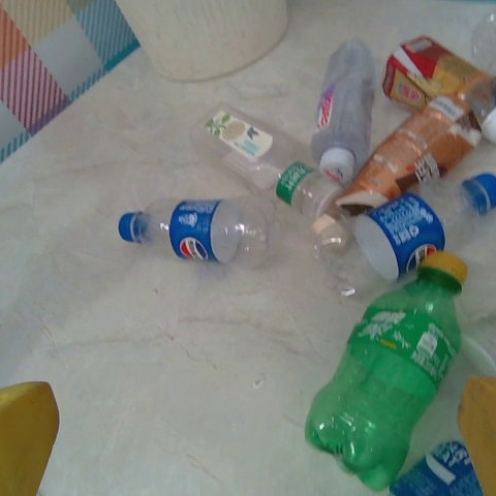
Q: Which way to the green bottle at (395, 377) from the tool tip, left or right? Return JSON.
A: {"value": "right"}
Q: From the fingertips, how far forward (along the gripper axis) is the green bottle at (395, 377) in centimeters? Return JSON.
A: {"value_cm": 11.1}
